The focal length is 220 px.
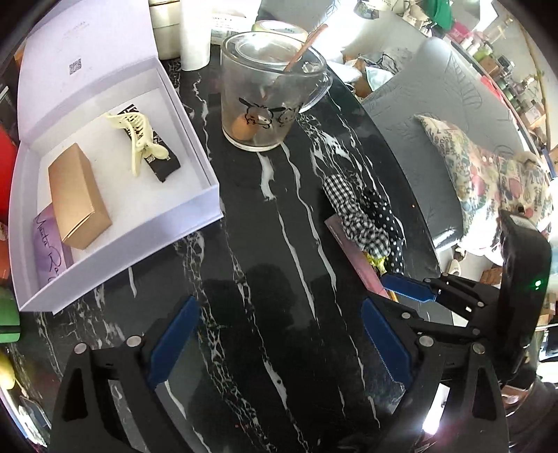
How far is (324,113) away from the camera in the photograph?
0.861ft

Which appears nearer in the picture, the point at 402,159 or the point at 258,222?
the point at 258,222

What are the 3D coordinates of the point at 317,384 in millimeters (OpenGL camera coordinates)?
(38, -144, -169)

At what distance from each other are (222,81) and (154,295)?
0.19 meters

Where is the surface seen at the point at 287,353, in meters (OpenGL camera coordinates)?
(0.008, -0.105, -0.172)

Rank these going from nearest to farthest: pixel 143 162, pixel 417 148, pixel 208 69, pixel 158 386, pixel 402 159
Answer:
pixel 158 386
pixel 143 162
pixel 208 69
pixel 417 148
pixel 402 159

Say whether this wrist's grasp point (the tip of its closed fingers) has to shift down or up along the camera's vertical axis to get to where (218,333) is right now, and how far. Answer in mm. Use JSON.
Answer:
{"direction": "down", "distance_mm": 48}

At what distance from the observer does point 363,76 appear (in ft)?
4.13

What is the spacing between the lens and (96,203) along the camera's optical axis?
5.27 inches

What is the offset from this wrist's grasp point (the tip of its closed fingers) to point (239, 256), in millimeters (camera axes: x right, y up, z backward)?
(-34, 16, -55)

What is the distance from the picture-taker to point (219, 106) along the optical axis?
22.5 centimetres

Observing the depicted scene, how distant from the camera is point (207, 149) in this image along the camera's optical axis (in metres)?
0.20

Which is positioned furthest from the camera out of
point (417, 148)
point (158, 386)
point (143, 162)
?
point (417, 148)

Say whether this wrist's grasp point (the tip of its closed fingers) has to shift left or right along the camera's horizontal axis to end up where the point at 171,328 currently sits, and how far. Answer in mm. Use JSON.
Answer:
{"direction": "left", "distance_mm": 46}

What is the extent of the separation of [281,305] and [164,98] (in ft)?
0.92

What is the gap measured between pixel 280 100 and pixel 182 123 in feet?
0.30

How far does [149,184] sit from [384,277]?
0.821ft

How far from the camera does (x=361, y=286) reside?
206 mm

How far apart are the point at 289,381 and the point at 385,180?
0.26m

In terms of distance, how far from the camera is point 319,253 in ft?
0.67

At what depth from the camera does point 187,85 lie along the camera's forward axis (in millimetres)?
225

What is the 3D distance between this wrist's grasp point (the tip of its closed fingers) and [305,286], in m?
0.07

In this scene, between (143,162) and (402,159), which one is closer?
(143,162)

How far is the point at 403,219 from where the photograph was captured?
24.6cm

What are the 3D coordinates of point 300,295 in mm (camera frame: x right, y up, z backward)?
(20, -54, -189)

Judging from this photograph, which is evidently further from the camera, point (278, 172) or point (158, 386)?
point (278, 172)

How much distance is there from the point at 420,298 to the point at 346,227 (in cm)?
10.1
